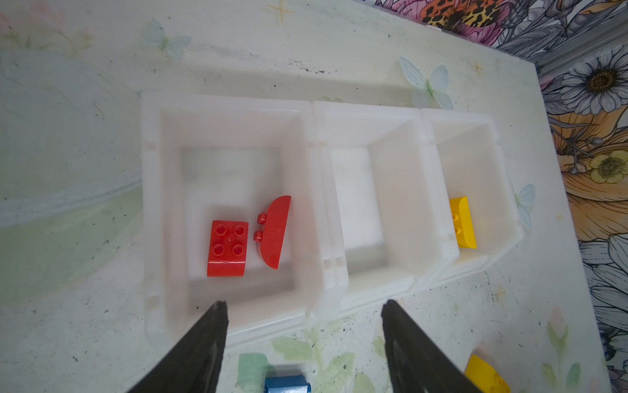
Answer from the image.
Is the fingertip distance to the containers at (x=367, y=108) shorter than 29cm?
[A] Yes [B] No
A

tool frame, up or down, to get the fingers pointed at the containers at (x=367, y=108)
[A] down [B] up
B

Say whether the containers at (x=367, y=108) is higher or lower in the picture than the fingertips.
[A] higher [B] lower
A

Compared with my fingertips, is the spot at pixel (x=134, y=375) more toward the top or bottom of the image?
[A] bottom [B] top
A

